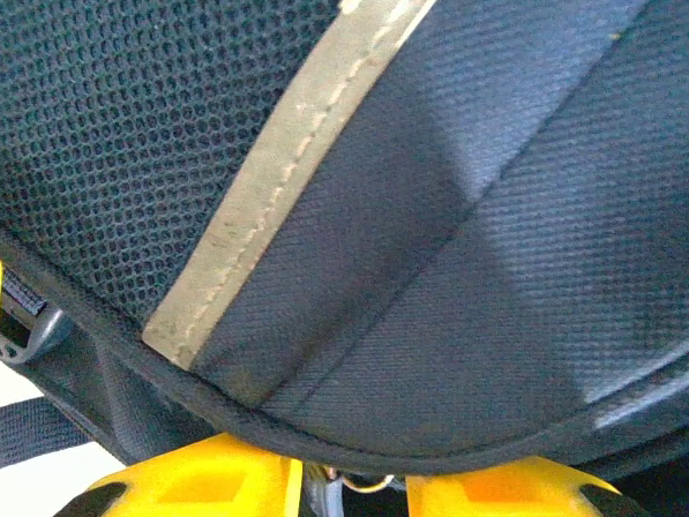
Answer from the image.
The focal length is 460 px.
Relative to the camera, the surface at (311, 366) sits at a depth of 0.075 m.
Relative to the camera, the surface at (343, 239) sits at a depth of 0.069 m.
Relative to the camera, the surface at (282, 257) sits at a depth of 0.072 m.
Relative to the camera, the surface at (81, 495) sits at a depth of 0.062 m.
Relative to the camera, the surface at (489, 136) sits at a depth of 0.062 m.
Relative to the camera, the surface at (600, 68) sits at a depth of 0.059 m.
